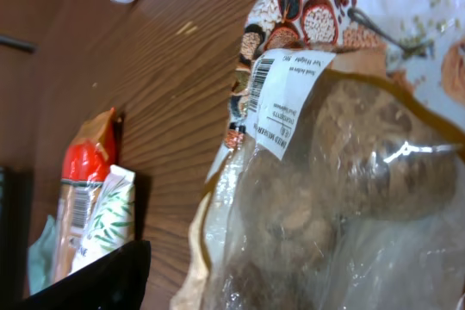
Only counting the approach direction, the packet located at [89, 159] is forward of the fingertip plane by 6.7 inches.
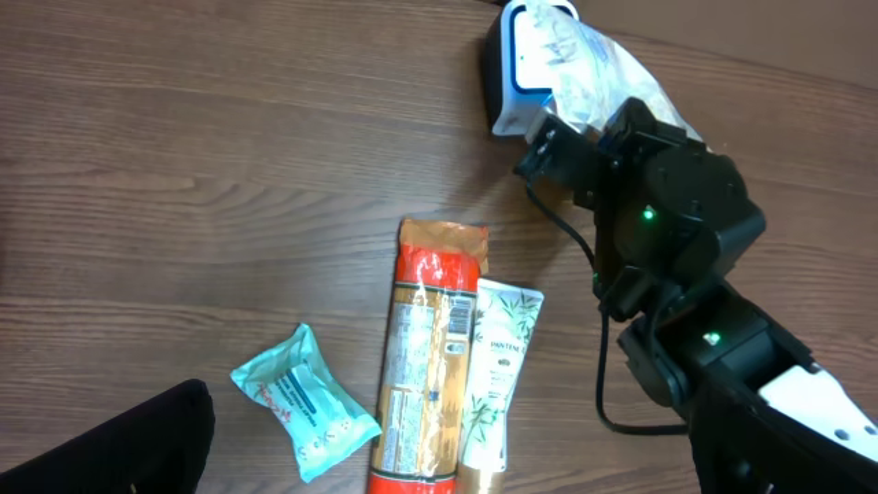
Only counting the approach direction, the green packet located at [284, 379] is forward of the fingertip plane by 9.4 inches.
